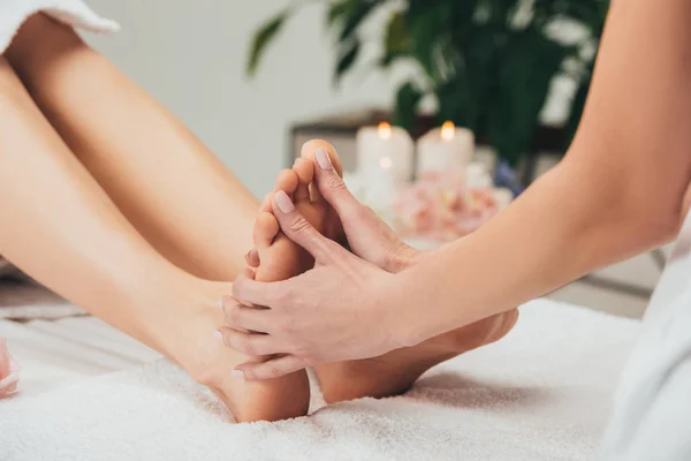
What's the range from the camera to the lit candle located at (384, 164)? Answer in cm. 165.1 cm
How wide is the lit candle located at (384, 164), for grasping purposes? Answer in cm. 6.8 cm
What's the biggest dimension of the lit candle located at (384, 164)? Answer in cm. 11.5 cm
